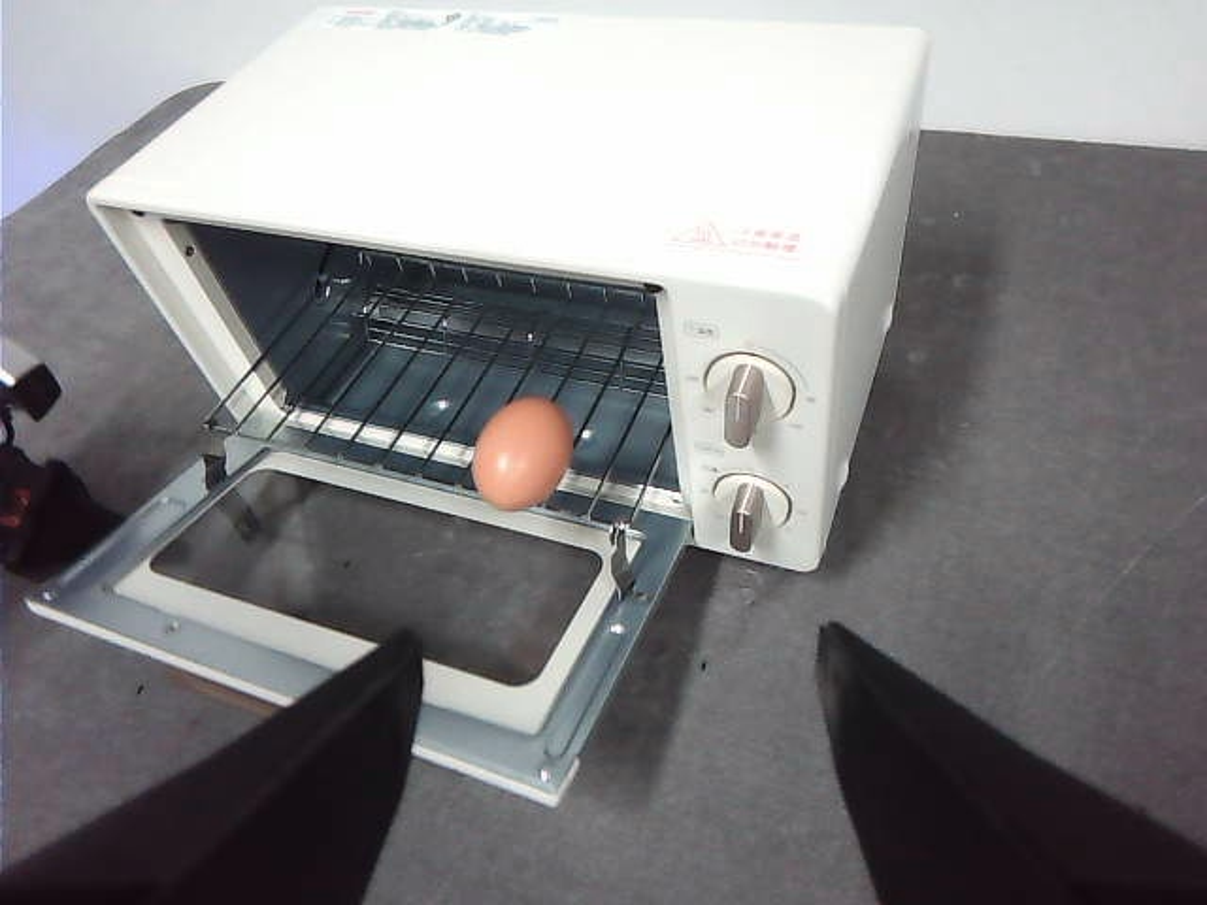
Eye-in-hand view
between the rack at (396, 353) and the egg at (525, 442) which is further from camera rack
